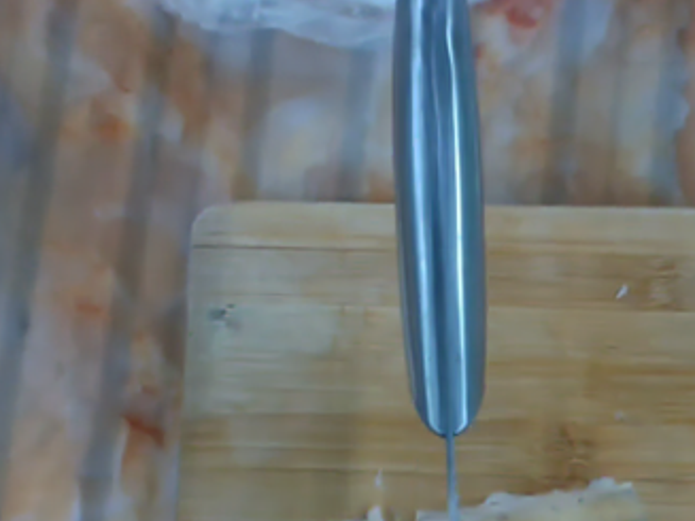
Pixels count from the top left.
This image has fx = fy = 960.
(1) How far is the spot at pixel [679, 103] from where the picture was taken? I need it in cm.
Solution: 36.1 cm
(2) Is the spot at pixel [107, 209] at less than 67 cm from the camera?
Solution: yes
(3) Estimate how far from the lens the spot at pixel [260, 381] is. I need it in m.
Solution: 0.350 m
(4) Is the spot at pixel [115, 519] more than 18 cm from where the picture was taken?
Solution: yes
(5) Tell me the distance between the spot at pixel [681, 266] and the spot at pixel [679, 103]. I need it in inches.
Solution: 2.7 in
